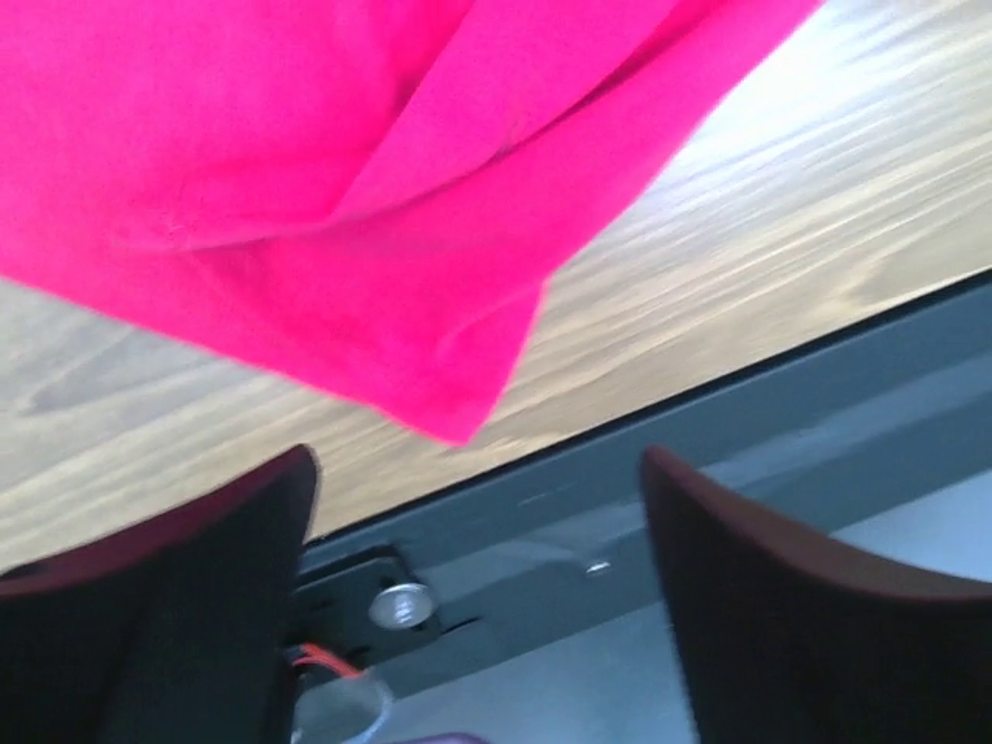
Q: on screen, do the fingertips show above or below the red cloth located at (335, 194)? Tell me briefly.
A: In the picture, the fingertips are below the red cloth located at (335, 194).
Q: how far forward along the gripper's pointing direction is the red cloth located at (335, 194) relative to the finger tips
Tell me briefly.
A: Approx. 0.089 m.
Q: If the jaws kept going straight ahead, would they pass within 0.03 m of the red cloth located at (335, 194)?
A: Nope.
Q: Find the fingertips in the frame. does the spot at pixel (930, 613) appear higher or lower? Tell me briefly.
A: In the frame, the spot at pixel (930, 613) appears lower than the fingertips.
